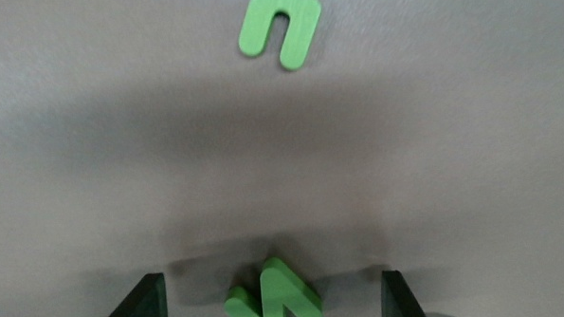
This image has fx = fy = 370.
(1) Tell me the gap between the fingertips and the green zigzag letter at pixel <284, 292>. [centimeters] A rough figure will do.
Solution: about 2 cm
